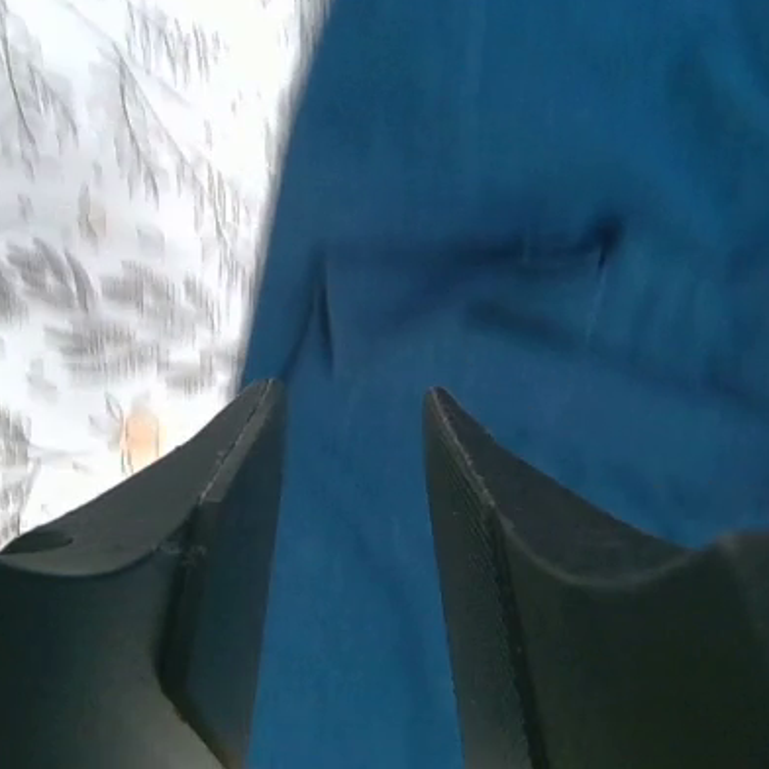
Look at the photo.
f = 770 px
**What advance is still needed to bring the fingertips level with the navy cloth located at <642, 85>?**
around 0.126 meters

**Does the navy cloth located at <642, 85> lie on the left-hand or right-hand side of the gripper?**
right

